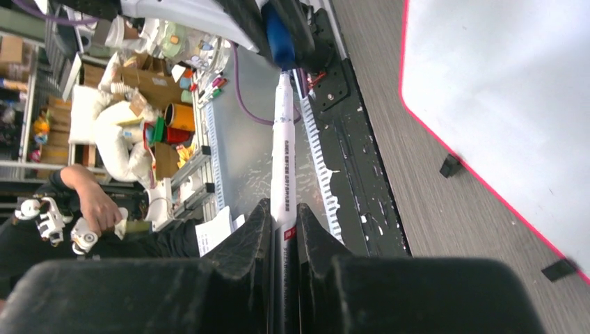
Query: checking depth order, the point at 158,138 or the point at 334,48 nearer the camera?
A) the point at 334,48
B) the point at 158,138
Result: A
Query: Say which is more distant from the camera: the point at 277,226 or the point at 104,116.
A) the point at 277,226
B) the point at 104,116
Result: B
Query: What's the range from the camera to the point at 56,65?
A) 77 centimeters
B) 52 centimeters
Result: A
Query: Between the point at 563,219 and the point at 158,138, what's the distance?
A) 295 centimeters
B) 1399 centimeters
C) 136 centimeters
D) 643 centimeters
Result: A
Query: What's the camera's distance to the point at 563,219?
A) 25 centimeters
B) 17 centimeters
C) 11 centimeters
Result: A
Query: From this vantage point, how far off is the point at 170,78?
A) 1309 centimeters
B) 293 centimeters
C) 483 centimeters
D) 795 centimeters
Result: B
